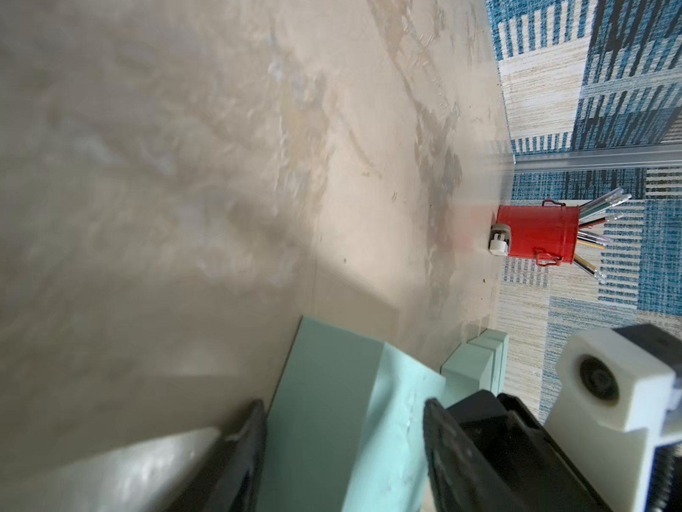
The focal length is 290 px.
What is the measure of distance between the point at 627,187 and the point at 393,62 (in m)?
0.738

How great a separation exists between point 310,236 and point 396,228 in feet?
0.243

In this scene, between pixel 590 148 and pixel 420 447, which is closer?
pixel 420 447

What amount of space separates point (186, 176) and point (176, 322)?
1.28 inches

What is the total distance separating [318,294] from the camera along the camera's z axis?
0.366ft

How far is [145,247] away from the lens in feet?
0.205

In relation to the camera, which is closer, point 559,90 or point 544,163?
point 559,90

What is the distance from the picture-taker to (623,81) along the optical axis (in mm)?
432

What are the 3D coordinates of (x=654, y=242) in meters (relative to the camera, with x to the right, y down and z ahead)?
(0.630, -0.025, 0.559)

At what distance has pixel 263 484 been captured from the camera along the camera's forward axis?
8.6 cm

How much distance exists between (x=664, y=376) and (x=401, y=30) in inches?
7.44

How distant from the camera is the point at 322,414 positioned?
90mm

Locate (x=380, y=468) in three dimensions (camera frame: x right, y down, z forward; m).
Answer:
(0.013, 0.066, 0.096)

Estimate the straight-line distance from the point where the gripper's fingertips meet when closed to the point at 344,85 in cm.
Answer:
11.3

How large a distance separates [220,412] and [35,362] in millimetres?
44

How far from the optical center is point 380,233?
0.149 meters

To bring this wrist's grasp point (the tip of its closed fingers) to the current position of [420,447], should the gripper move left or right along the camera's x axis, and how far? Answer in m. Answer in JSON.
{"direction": "right", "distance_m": 0.033}

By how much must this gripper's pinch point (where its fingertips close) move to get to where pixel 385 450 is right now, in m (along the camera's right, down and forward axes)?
(0.013, 0.014, 0.002)

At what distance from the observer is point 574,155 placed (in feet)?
2.086

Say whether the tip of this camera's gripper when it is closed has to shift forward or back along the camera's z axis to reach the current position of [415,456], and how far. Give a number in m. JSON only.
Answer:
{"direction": "forward", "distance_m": 0.028}

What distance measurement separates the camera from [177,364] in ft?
0.231

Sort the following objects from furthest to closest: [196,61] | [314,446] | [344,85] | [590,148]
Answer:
[590,148] → [344,85] → [314,446] → [196,61]

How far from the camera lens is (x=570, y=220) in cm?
43.8

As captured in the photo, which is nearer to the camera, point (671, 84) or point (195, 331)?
point (195, 331)

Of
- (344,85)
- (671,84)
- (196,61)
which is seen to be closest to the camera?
(196,61)

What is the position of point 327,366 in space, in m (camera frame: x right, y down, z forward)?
(-0.005, 0.034, 0.095)

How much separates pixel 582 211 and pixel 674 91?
23.2 centimetres
